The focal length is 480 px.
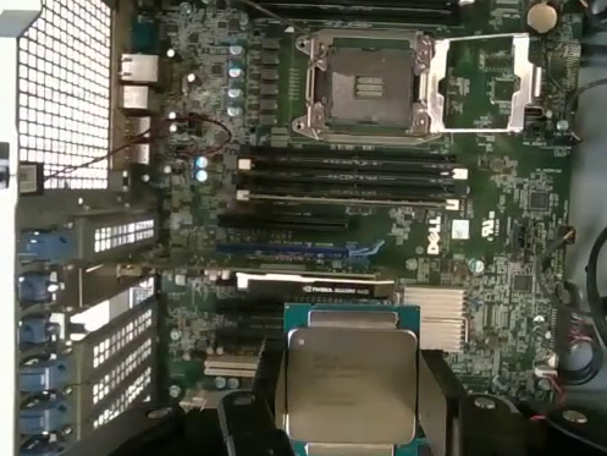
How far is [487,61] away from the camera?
0.324 m

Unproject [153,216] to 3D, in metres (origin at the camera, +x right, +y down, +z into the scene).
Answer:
(-0.102, -0.008, 0.331)

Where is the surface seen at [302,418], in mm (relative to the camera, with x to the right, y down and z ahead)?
(0, 63, 161)

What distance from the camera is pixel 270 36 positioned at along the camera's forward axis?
1.077 feet

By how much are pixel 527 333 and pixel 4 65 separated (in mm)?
342

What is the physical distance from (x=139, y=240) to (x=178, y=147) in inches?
2.80

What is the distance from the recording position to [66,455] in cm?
8.9

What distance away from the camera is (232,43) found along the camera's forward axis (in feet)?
1.082

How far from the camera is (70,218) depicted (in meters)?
0.238

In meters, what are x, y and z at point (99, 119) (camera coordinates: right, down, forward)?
(-0.121, -0.065, 0.288)

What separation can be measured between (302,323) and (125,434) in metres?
0.076

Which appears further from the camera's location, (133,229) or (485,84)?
(485,84)

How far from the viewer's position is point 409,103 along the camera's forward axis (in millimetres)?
324

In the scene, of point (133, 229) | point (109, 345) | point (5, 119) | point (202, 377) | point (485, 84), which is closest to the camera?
point (5, 119)

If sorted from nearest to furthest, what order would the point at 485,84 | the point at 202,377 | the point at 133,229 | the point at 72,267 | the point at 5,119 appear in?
the point at 5,119 < the point at 72,267 < the point at 133,229 < the point at 485,84 < the point at 202,377

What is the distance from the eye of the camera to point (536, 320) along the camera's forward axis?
33.7 cm

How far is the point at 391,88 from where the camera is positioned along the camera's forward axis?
325 mm

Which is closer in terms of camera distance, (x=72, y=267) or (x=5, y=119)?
(x=5, y=119)

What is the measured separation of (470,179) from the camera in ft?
1.088

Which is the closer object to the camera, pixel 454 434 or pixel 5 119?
pixel 454 434

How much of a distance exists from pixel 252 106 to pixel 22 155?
0.157 metres

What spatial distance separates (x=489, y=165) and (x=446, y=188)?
0.115ft

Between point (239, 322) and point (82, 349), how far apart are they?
12.2 centimetres
